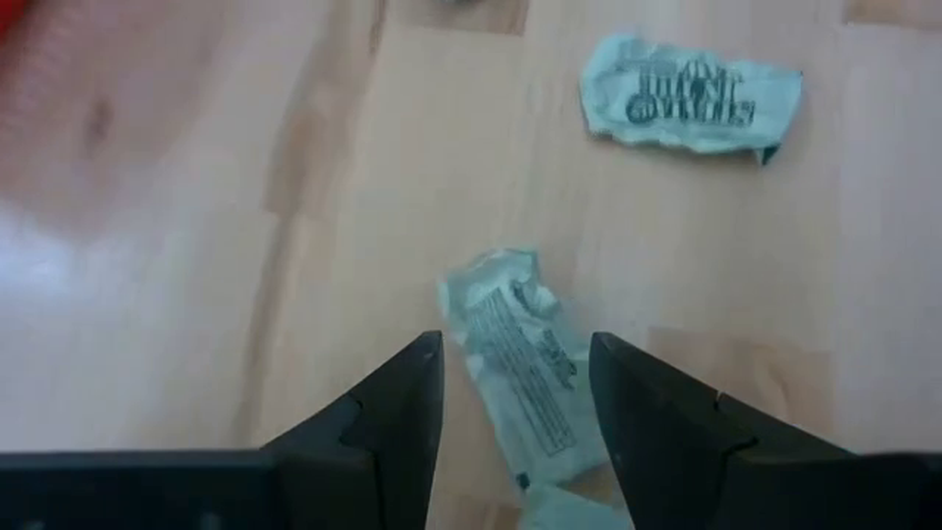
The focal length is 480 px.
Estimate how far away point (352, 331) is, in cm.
12.5
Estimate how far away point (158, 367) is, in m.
0.128
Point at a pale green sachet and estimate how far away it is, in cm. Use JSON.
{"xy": [671, 97], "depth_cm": 12.5}
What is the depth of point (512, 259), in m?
0.121
